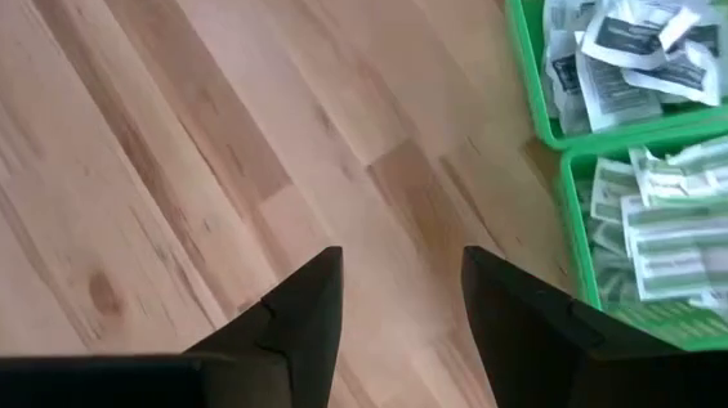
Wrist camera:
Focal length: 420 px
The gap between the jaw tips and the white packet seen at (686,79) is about 22 centimetres.
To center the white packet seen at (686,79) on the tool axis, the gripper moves 16 centimetres to the right and 3 centimetres up.
